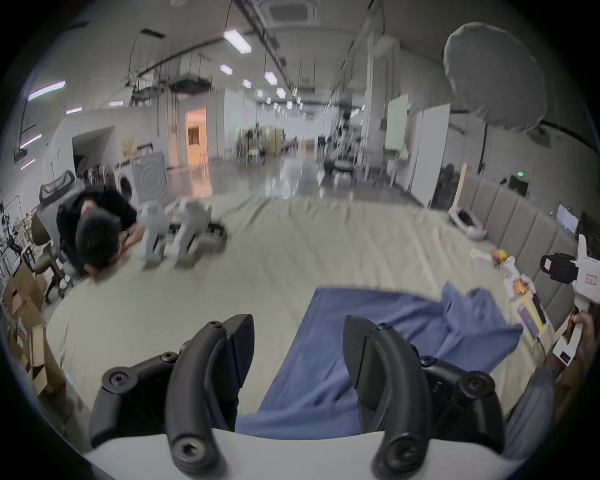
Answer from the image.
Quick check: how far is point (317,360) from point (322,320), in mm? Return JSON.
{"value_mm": 95}
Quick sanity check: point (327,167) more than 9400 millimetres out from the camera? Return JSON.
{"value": false}
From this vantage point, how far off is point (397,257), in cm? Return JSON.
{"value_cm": 56.6}
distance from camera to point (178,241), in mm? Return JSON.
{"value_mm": 443}
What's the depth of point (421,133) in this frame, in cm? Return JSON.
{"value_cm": 245.2}
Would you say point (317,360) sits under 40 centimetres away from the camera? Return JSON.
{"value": true}
